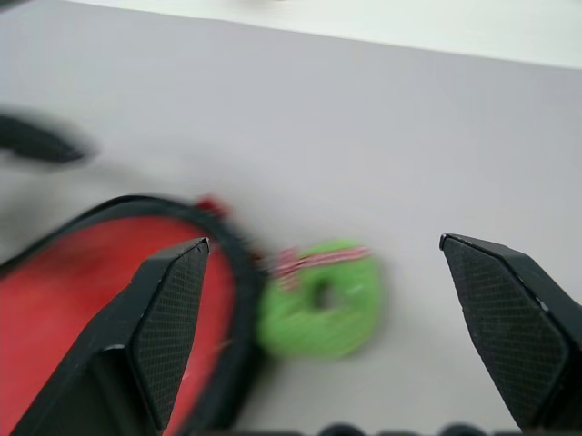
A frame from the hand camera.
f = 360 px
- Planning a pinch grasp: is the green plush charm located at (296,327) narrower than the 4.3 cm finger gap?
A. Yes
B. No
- B
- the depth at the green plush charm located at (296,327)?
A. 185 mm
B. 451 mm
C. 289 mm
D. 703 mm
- A
